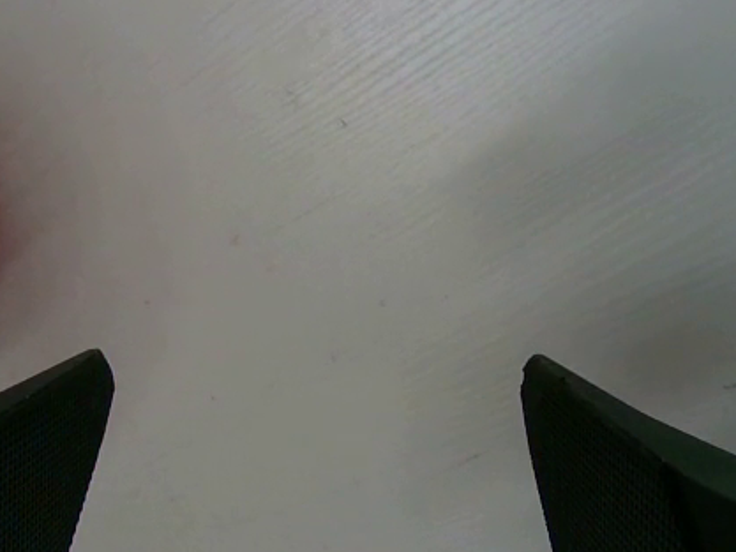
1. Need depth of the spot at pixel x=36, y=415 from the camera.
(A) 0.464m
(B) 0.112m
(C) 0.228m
B
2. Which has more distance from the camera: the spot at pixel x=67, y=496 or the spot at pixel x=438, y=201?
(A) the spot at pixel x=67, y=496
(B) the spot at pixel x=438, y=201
B
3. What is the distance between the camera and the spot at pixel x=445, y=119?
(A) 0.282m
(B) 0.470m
A
